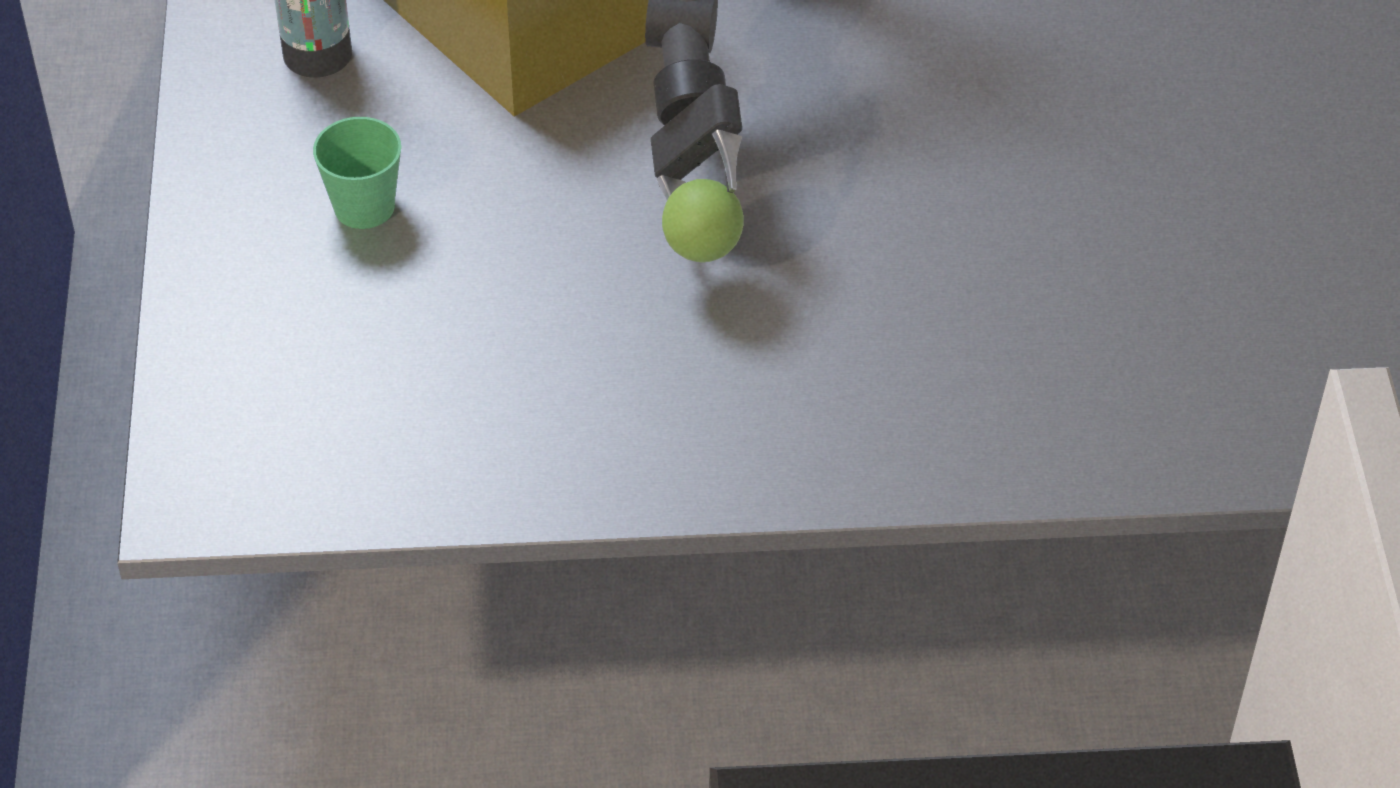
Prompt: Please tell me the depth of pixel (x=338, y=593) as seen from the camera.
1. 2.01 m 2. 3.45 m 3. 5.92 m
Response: 2.

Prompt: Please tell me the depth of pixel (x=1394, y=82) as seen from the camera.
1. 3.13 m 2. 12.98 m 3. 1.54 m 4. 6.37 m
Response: 1.

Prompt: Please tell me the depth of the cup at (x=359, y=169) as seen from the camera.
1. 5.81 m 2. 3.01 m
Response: 2.

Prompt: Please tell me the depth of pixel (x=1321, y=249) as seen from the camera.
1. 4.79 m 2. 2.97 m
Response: 2.

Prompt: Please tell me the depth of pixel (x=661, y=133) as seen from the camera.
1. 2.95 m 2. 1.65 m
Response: 1.

